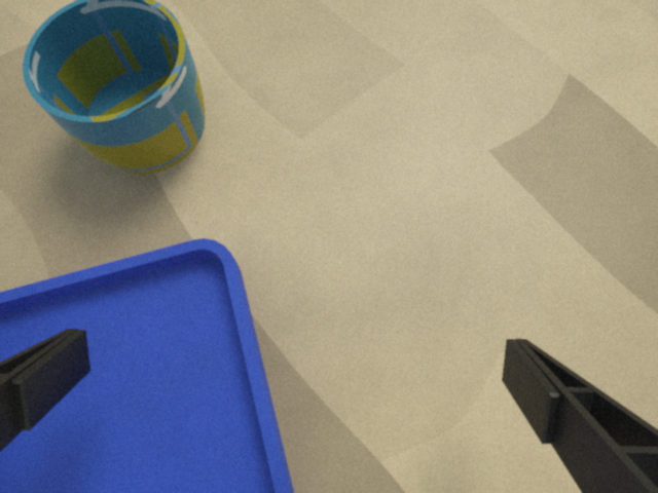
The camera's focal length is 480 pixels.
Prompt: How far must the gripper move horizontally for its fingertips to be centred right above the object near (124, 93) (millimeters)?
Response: ~106mm

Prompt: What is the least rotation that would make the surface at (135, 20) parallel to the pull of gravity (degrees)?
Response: ~1°

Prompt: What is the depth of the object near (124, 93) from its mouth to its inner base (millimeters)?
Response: ~31mm

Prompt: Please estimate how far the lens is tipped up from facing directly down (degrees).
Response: ~20°

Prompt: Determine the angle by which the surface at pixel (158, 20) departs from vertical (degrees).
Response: ~0°

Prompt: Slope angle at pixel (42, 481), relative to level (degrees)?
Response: ~0°

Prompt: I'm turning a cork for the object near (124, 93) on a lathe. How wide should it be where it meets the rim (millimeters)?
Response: ~44mm

